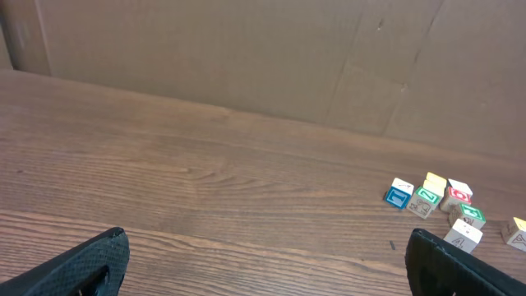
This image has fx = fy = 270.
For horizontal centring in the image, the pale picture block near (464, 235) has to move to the left.
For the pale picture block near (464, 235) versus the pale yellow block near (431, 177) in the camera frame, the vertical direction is down.
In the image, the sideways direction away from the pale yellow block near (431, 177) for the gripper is left.
